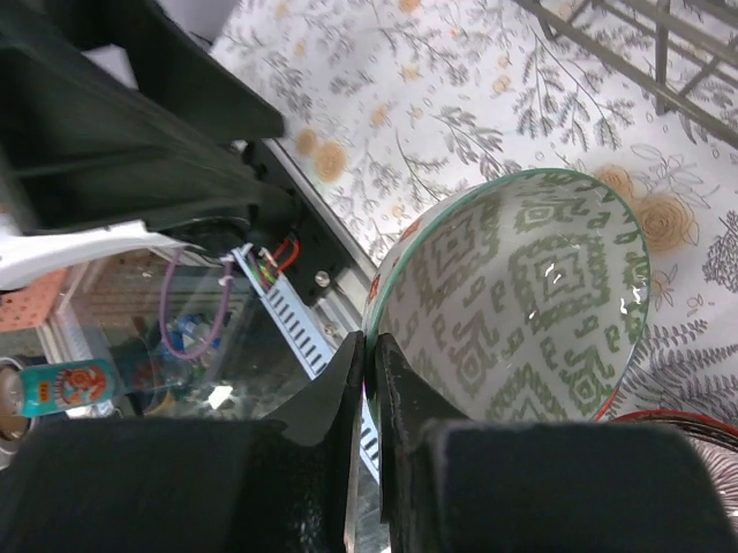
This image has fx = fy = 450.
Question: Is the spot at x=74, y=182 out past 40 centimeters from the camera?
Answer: No

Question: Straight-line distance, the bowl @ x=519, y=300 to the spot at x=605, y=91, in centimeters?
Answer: 22.9 centimeters or so.

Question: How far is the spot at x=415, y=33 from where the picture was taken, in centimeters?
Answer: I'd estimate 40.6 centimeters.

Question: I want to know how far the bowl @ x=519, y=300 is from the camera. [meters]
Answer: Roughly 0.181 meters.

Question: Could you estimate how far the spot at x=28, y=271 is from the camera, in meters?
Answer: Depth: 0.395 meters.

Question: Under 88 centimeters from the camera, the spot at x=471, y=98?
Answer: Yes

